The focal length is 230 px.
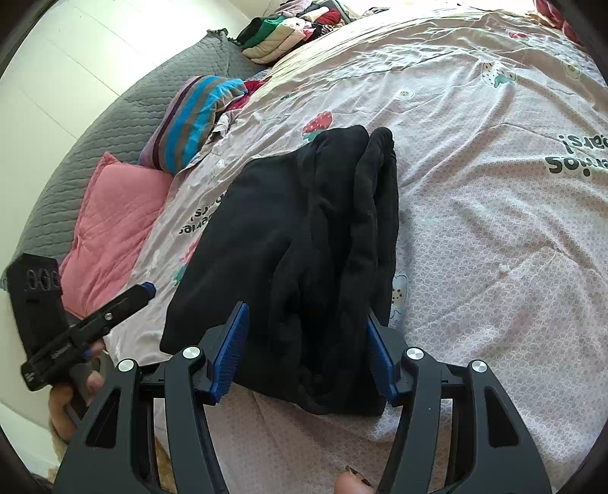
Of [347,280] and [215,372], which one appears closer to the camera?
[215,372]

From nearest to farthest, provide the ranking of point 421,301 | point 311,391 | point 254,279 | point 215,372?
point 215,372 < point 311,391 < point 421,301 < point 254,279

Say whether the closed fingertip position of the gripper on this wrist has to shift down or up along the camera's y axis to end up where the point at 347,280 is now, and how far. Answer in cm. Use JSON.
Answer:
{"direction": "up", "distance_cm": 2.1}

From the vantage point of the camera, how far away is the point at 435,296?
0.122 meters

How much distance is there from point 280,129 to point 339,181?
1.042 ft

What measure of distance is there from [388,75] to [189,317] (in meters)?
0.430

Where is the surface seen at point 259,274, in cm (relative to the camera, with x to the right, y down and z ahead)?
(-2.8, 1.6, 15.2)

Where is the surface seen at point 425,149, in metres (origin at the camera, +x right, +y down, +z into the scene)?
(0.116, -0.095, 0.184)

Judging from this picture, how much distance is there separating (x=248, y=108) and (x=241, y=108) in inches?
9.04

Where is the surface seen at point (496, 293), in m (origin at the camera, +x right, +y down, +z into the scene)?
(0.110, 0.025, 0.096)

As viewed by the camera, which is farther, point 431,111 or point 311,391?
point 431,111

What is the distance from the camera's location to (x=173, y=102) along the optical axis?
80.2cm

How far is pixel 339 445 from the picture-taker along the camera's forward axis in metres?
0.100

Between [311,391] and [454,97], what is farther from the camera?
[454,97]

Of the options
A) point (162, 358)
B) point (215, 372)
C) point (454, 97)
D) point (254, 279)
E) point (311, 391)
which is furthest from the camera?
point (162, 358)

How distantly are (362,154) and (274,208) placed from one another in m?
0.084

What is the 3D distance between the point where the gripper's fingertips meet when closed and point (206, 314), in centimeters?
7.7

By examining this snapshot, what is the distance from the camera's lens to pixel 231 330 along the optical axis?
0.312 ft

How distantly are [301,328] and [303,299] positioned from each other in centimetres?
1.6

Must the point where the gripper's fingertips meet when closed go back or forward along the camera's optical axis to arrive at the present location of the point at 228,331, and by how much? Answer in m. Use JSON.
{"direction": "back", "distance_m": 0.035}

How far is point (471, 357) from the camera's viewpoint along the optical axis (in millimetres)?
88

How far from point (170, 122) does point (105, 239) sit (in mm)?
534

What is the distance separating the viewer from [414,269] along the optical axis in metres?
0.140

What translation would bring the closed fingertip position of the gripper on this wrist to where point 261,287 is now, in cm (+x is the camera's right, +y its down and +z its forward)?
(-2.7, -1.2, 1.8)

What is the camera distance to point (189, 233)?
0.428 metres

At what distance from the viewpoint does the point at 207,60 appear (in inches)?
43.32

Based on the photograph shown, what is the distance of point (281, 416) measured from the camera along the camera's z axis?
0.434ft
